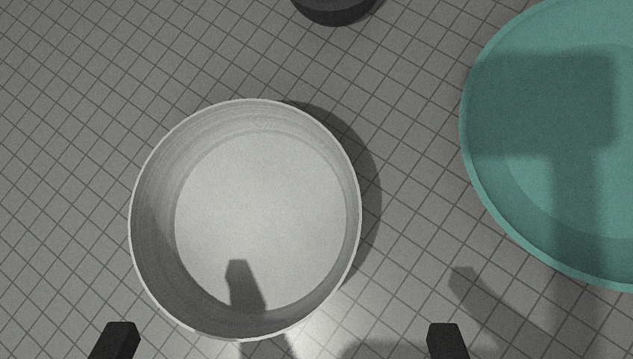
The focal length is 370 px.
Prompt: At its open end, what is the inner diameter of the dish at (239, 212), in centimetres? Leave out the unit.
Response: 10.6

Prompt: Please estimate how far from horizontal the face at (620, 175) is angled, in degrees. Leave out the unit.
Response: 0

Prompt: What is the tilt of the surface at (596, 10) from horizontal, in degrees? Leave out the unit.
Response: 34

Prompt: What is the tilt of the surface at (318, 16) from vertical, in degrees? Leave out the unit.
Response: 7

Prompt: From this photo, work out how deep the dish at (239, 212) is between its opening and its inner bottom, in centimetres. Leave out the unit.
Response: 2.7

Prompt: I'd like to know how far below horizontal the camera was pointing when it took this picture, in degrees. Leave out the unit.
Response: 76

